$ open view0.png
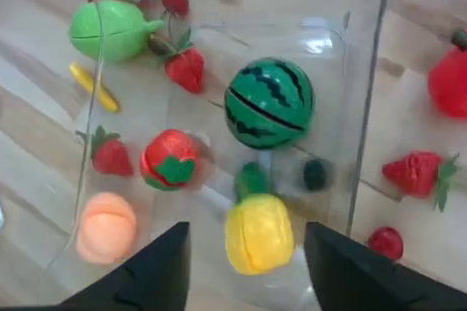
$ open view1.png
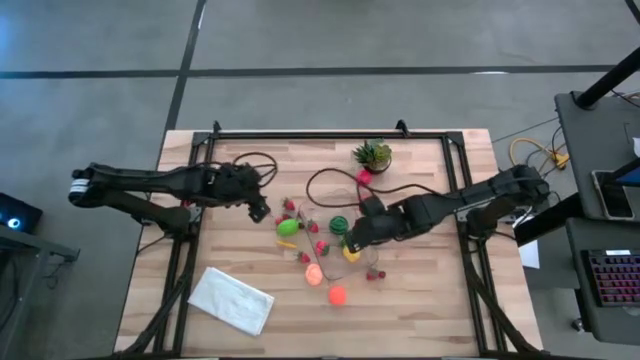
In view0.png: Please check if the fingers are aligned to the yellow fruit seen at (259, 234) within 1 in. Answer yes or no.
no
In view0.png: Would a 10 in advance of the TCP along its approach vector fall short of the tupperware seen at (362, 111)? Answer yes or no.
no
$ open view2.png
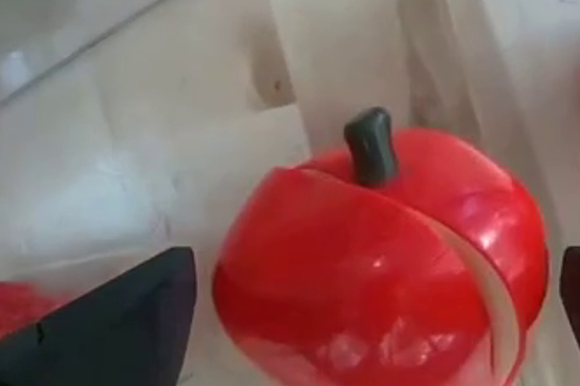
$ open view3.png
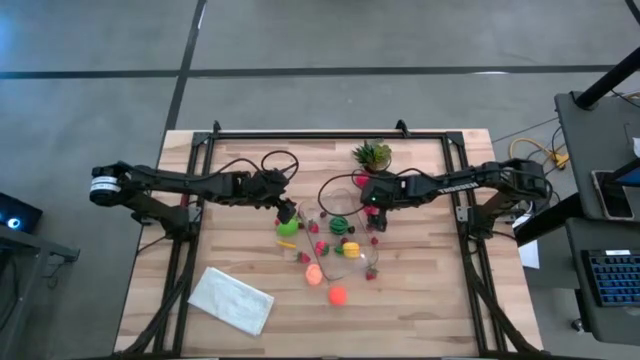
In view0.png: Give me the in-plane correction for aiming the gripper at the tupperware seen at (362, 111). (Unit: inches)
3.6 in to the right and 0.7 in up in the gripper's own frame.
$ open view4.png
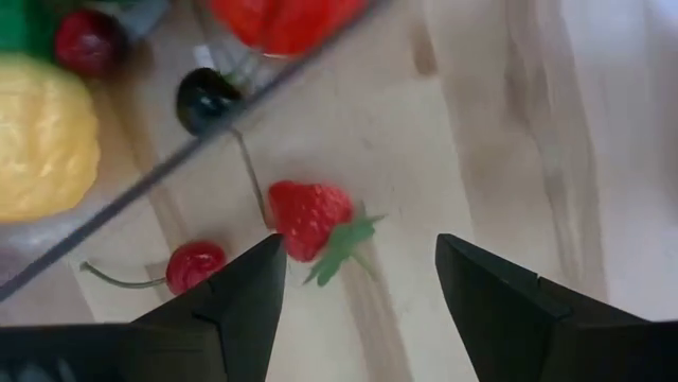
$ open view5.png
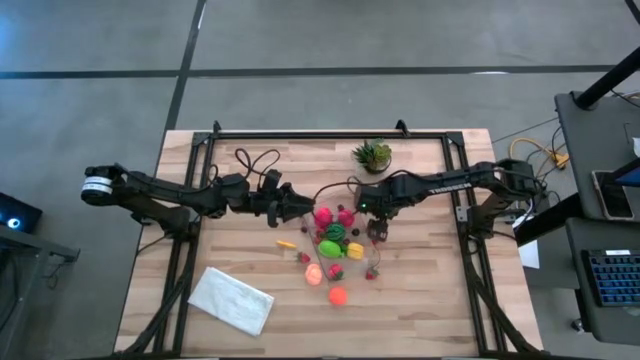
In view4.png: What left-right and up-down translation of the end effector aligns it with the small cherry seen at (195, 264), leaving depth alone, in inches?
It needs 2.6 in to the left and 0.7 in down.
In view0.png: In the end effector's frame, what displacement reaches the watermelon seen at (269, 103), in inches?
It needs 0.6 in to the right, 1.2 in up and 4.3 in forward.
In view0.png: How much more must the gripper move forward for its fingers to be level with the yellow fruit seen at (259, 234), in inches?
3.7 in in the pointing direction.
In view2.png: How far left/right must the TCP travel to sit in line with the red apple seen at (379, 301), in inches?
0.2 in to the left, approximately.
